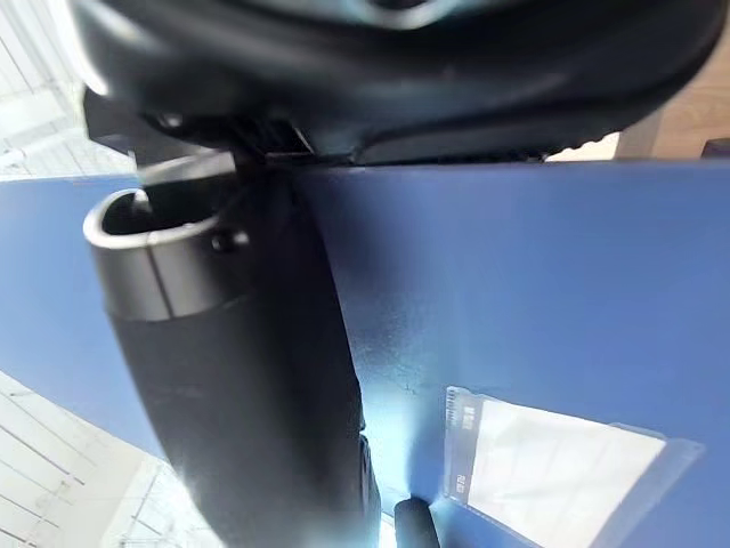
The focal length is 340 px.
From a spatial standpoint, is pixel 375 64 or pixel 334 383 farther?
pixel 334 383

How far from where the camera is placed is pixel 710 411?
64mm

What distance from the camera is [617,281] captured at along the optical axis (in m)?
0.057

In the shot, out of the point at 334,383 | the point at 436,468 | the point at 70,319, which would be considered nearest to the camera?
the point at 334,383

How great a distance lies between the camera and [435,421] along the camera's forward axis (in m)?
0.096

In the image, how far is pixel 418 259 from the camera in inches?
2.69

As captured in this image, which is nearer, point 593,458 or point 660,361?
point 660,361

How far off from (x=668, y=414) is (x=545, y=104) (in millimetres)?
64

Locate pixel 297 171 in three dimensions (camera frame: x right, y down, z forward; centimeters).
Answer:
(-1.4, -2.0, 6.5)

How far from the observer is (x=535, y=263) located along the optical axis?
6.0cm

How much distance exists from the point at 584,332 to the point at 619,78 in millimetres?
41

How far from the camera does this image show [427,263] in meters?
0.068

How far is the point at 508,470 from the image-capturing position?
101 millimetres

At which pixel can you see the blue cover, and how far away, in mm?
[514, 287], 64 mm

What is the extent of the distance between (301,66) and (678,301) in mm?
68

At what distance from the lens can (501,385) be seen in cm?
7.8

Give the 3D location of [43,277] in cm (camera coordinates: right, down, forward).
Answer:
(-13.2, 0.0, 13.6)

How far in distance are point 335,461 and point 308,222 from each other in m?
0.047
